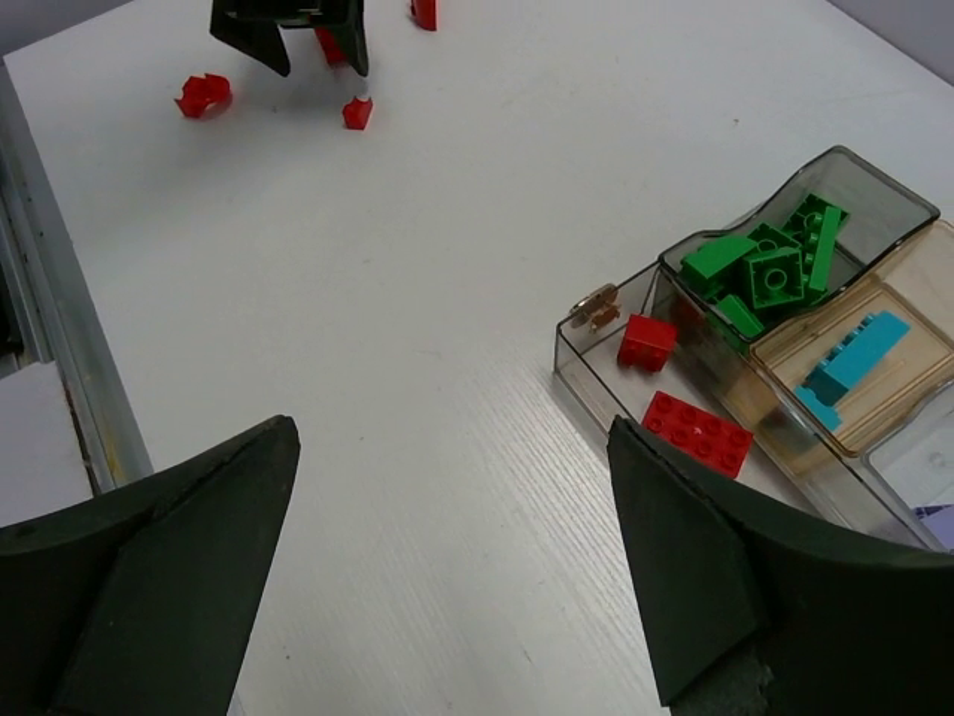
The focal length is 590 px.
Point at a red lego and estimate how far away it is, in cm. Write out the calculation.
Location: (704, 436)
Edge pixels: (649, 409), (745, 457)
Span in the image = √((745 - 649)² + (457 - 409)²) = 107 px
Actual span ≈ 6.3 cm
Distance = focal length · actual span / span in the image = 590 · 6.3 / 107 = 34.7 cm
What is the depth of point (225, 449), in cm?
11.7
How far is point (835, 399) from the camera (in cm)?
36.4
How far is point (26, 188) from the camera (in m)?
0.53
